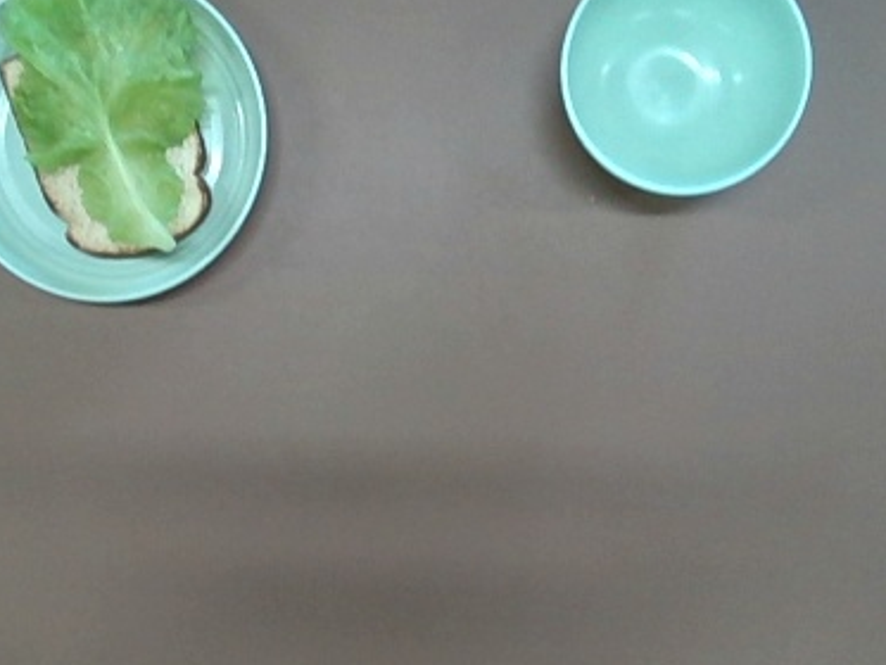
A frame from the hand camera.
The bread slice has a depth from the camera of 56 centimetres.
